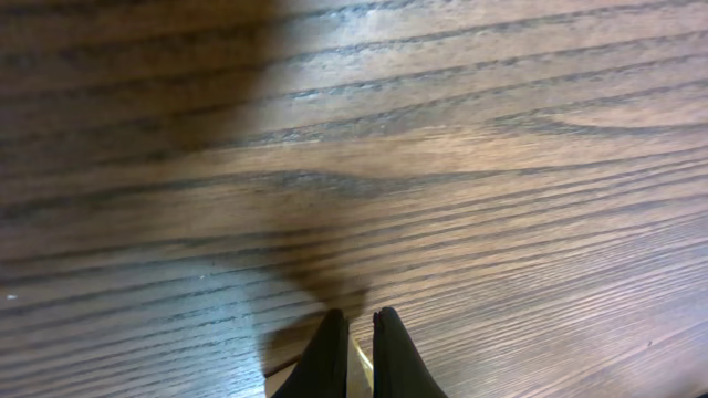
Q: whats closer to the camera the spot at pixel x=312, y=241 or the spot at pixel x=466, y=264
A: spot at pixel x=312, y=241
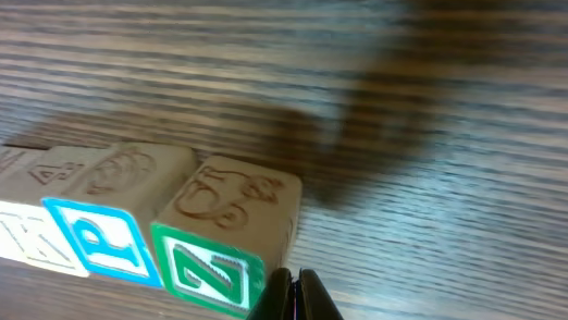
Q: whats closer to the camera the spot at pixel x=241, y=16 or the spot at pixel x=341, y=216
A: spot at pixel x=241, y=16
